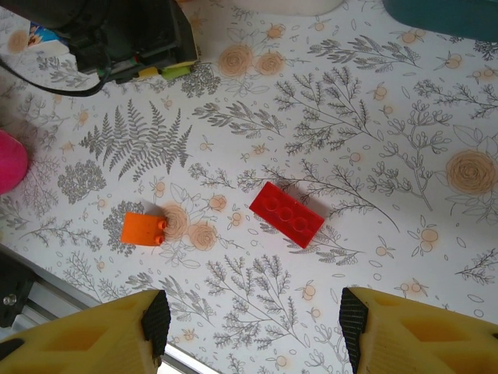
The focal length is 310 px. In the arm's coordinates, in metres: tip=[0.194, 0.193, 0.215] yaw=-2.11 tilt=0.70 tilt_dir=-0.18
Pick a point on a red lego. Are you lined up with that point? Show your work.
Red lego: pixel (286, 213)
Where the gripper would land if lowered vertically: (314, 267)
Error right in the picture ~ -0.020 m
Error up in the picture ~ 0.049 m
Picture right, in the arm's axes = (cos(yaw), sin(yaw)) = (cos(-2.11), sin(-2.11)) = (-0.513, -0.858)
Picture up, in the arm's axes = (-sin(yaw), cos(yaw)) = (0.858, -0.513)
Move = error right * picture right + error up * picture up = -0.020 * (-0.513, -0.858) + 0.049 * (0.858, -0.513) = (0.052, -0.008) m
New position = tip + move = (0.194, 0.193) + (0.052, -0.008) = (0.246, 0.185) m
Distance to move = sqrt(0.052**2 + (-0.008)**2) = 0.053 m
Lined up (within 0.02 m)? 0.053 >= 0.02, so no
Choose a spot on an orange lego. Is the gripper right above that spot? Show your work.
Orange lego: pixel (142, 230)
Where the gripper would land if lowered vertically: (314, 267)
Error right in the picture ~ -0.170 m
Error up in the picture ~ 0.039 m
Picture right, in the arm's axes = (cos(yaw), sin(yaw)) = (cos(-2.11), sin(-2.11)) = (-0.513, -0.858)
Picture up, in the arm's axes = (-sin(yaw), cos(yaw)) = (0.858, -0.513)
Move = error right * picture right + error up * picture up = -0.170 * (-0.513, -0.858) + 0.039 * (0.858, -0.513) = (0.121, 0.126) m
New position = tip + move = (0.194, 0.193) + (0.121, 0.126) = (0.315, 0.319) m
Distance to move = sqrt(0.121**2 + 0.126**2) = 0.175 m
Lined up (within 0.02 m)? 0.175 >= 0.02, so no
